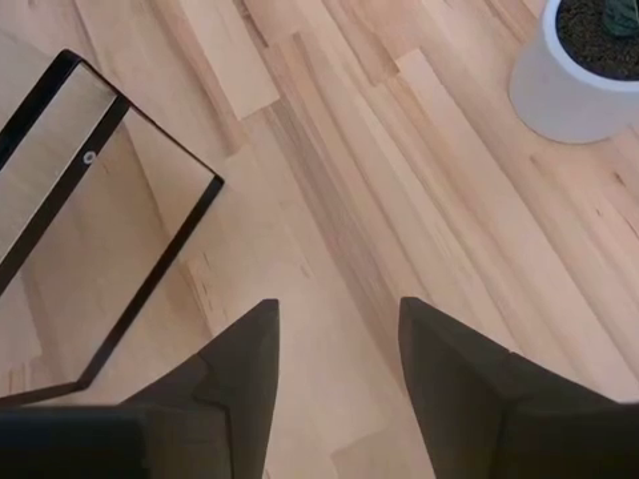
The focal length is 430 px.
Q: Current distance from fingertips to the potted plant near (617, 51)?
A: It's 27.2 cm.
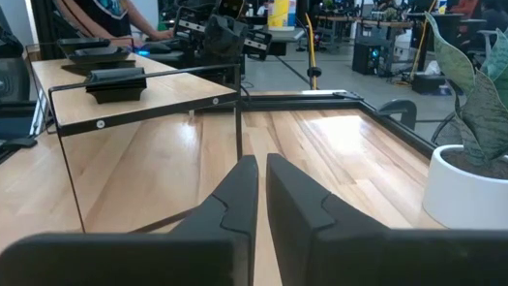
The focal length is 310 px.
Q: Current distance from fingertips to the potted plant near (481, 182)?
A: It's 34.2 cm.
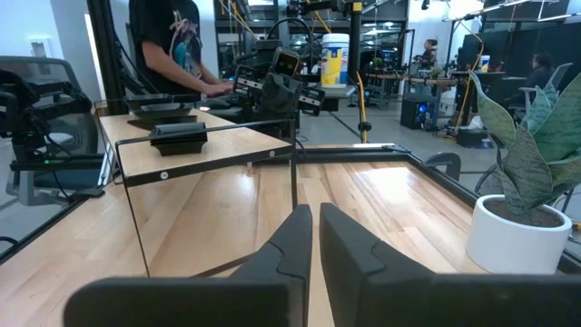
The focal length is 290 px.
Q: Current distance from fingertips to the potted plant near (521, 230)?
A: It's 34.2 cm.
